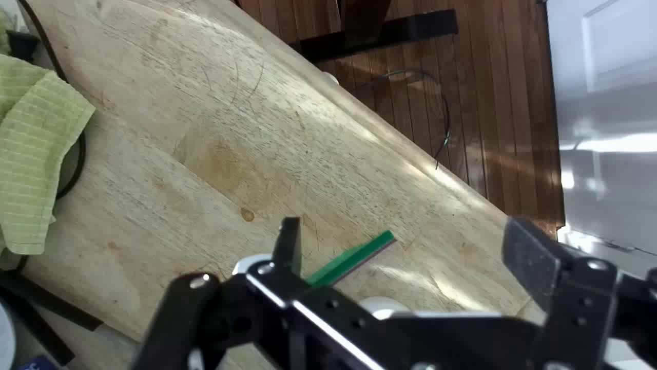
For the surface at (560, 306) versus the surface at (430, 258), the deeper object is the surface at (430, 258).
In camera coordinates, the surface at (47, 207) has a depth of forty centimetres.
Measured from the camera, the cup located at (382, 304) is forty centimetres away.
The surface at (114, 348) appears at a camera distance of forty-four centimetres.
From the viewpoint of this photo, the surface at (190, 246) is forty-two centimetres away.
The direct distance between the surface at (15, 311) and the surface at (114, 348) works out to eleven centimetres.
